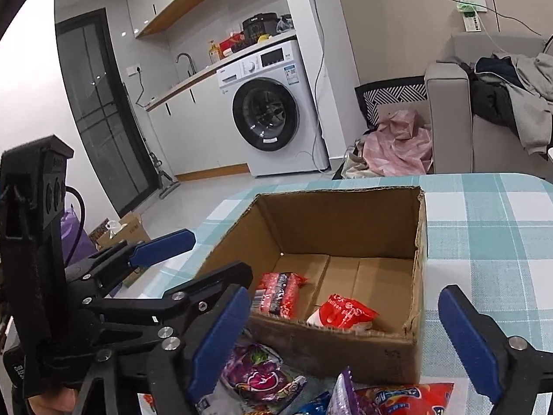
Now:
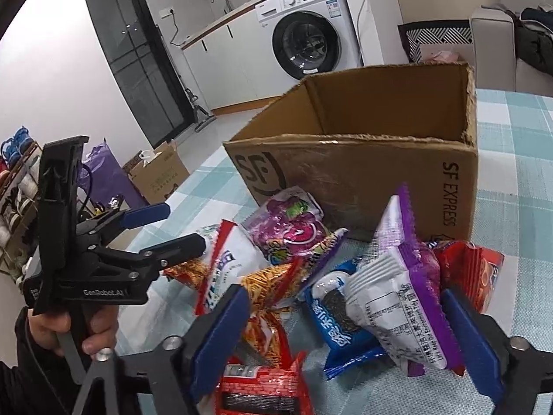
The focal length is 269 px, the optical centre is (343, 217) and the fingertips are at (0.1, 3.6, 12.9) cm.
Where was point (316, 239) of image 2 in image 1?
[279, 385]
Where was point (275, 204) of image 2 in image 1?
[239, 349]
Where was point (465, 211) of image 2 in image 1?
[409, 370]
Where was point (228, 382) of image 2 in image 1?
out of view
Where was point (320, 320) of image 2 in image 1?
out of view
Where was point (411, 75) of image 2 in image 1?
[362, 199]
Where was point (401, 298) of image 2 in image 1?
out of view
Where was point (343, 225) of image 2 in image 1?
[301, 368]
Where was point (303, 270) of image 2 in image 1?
[271, 412]
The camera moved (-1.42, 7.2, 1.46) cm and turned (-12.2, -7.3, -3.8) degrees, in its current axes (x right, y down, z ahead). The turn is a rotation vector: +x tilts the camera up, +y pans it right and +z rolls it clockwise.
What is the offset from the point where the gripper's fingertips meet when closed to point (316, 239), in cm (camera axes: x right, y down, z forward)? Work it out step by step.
Match in image 1: (279, 385)
Lens distortion: too large to triangulate
Depth ≈ 18.8 cm
Right of the camera = (x - centre x) · depth / focal length = (316 - 343) · 18.8 / 269 = -1.9 cm
Down from the camera = (y - centre y) · depth / focal length = (239 - 217) · 18.8 / 269 = 1.5 cm
Offset = (right, down, depth) - fingertips = (-1.9, 1.5, 18.8) - (0.1, 3.6, 12.9) = (-2.0, -2.1, 5.9) cm
Between the fingers? no
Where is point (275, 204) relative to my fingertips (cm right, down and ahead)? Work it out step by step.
Match in image 1: (239, 349)
Lens distortion: too large to triangulate
Depth ≈ 21.2 cm
Right of the camera ≈ -5.5 cm
Down from the camera ≈ -1.1 cm
Offset = (right, down, depth) - fingertips = (-5.5, -1.1, 21.2) - (0.1, 3.6, 12.9) = (-5.6, -4.7, 8.3) cm
Between the fingers? no
